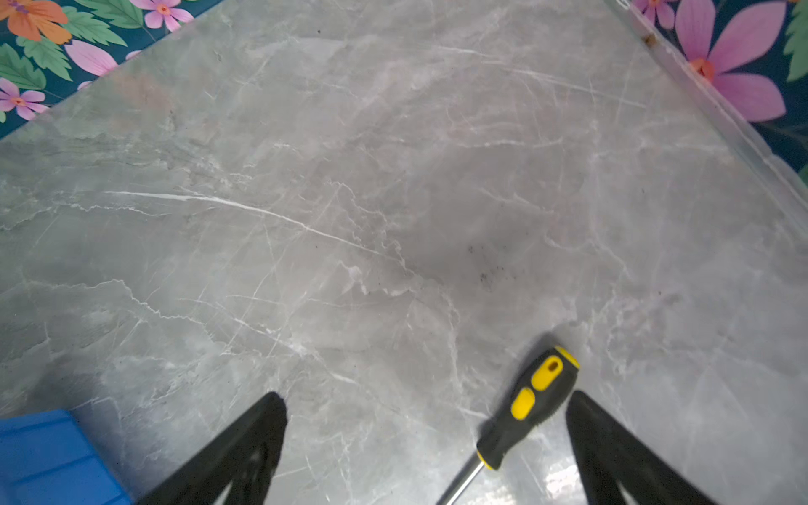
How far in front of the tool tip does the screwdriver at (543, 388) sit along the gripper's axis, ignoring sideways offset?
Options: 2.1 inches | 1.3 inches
2.1 inches
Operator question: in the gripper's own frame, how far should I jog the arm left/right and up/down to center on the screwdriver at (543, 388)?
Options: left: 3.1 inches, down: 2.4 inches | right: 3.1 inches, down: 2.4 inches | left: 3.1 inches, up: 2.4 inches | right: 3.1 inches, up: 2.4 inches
right: 3.1 inches, down: 2.4 inches
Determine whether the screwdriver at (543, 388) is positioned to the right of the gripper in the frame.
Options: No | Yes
Yes
